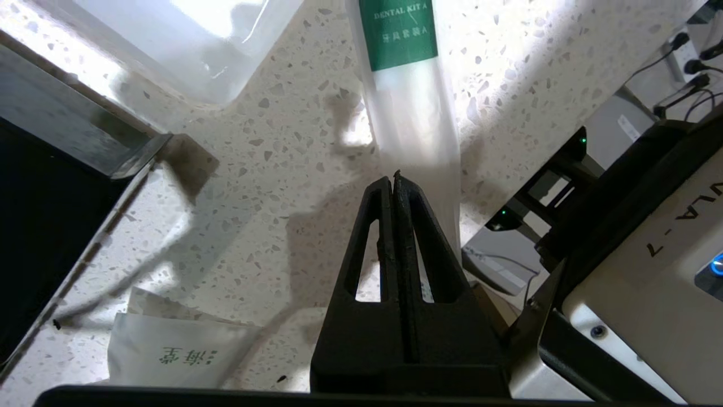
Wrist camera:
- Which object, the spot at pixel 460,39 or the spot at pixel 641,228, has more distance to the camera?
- the spot at pixel 641,228
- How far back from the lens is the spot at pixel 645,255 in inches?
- 9.3 inches
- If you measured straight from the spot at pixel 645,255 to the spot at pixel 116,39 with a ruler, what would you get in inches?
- 12.0 inches
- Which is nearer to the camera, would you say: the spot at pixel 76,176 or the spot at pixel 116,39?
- the spot at pixel 76,176
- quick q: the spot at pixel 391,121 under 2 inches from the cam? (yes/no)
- no
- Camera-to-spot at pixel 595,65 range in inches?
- 6.3 inches
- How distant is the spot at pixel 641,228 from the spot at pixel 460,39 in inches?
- 8.1 inches
